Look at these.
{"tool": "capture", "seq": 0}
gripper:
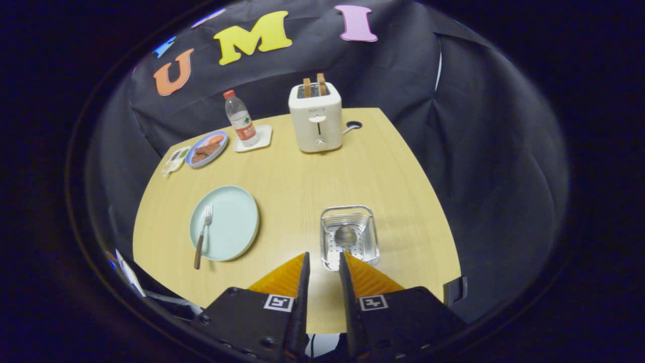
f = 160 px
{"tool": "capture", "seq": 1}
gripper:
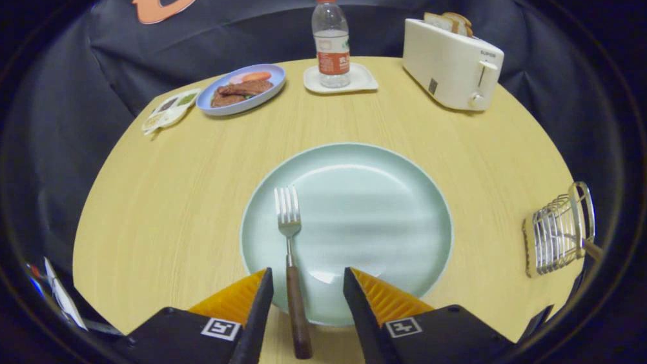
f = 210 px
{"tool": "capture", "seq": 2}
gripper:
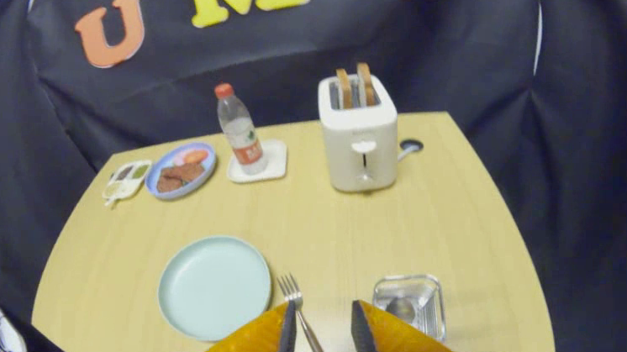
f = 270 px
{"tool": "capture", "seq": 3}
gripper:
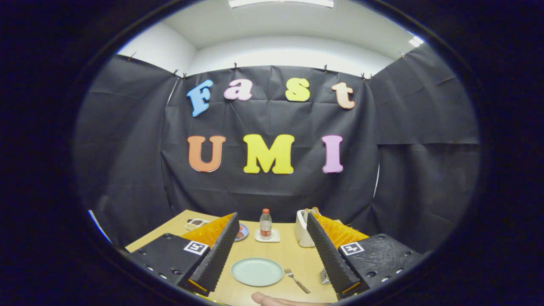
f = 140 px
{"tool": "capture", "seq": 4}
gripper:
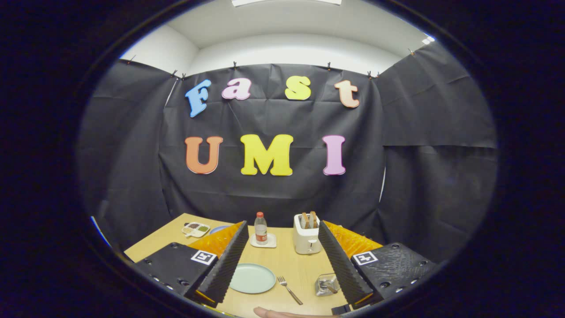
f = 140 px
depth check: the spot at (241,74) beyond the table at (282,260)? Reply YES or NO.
YES.

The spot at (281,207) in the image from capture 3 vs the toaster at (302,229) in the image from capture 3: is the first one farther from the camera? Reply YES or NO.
YES.

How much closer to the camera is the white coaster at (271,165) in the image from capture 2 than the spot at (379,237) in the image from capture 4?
17.2 cm.

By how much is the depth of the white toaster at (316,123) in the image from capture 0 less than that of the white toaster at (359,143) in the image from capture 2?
7.0 cm.

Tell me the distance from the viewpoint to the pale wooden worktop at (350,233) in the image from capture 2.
44.9 cm.

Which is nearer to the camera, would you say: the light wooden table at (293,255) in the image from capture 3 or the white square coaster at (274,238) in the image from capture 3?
The light wooden table.

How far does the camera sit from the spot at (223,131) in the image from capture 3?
99.6 cm.

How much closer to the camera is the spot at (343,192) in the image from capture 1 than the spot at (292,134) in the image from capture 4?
75.2 cm.

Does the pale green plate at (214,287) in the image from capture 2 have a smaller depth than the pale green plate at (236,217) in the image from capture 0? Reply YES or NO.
NO.

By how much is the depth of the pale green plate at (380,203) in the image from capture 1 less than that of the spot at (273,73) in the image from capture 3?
79.9 cm.

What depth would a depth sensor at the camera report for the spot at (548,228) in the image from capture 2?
65.5 cm.

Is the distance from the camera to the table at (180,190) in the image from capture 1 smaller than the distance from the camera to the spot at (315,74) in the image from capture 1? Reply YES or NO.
YES.

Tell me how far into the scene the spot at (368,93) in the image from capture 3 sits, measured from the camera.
91.6 cm.

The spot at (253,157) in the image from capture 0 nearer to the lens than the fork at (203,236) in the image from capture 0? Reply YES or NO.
NO.

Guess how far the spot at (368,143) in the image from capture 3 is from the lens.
91.8 cm.

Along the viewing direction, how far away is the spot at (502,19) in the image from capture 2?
53.8 cm.

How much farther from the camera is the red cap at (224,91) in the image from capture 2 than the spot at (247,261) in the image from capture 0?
19.3 cm.

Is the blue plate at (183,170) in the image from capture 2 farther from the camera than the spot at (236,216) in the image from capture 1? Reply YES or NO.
YES.

